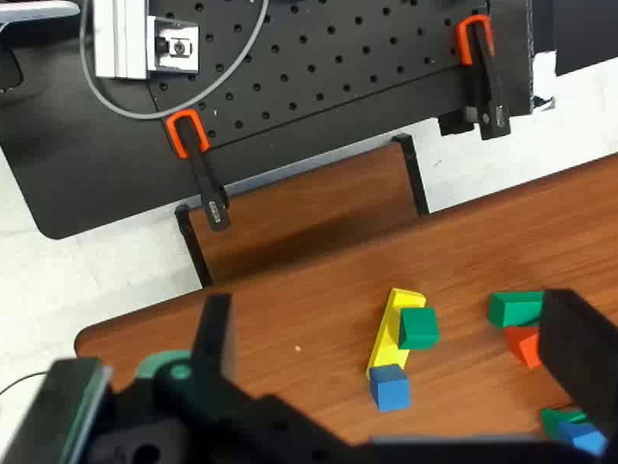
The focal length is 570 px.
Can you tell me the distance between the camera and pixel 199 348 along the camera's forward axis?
12.4 centimetres

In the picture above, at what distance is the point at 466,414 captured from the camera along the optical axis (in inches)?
22.72

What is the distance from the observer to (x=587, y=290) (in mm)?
566

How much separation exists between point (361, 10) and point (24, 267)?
106.0 centimetres

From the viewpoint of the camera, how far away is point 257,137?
1.746ft

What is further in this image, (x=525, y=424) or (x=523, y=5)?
(x=525, y=424)

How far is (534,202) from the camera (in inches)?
21.05

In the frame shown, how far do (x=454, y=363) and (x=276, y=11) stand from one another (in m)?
0.367

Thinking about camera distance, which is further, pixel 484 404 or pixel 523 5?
pixel 484 404

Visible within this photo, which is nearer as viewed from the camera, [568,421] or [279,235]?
[568,421]

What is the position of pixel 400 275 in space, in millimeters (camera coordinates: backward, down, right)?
(-526, 40, 84)

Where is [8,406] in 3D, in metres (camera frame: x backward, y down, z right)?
(-1.334, 0.421, -0.726)

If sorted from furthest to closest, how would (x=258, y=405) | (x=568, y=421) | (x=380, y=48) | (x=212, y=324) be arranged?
(x=568, y=421) > (x=380, y=48) > (x=212, y=324) > (x=258, y=405)

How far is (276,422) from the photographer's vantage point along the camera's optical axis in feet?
0.294

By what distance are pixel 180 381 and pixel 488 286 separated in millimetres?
479

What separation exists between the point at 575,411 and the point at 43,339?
115.6cm

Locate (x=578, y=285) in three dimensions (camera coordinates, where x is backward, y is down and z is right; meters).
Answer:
(-0.562, 0.053, 0.264)

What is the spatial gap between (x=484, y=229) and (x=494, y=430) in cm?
22.0

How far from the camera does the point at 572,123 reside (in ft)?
4.653

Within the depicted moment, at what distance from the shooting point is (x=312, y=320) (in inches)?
20.46

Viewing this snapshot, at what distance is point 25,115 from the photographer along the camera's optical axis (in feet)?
1.659

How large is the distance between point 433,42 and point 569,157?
41.76 inches

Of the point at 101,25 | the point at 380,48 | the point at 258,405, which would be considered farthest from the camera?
the point at 380,48
